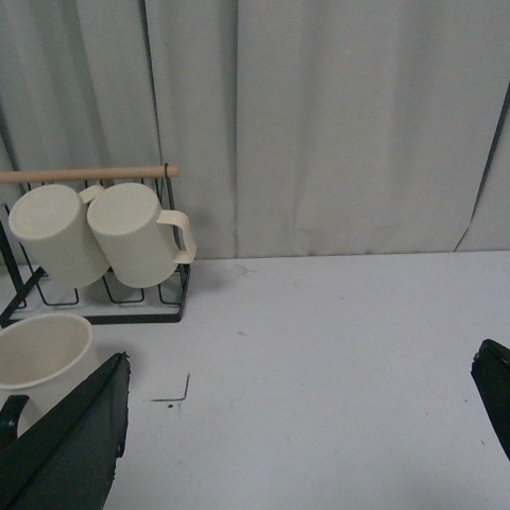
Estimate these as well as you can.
forward reach from the fingertips to the cup seen at (128, 220) = 316 mm
the cup seen at (128, 220) lateral offset from jaws = left by 133 mm
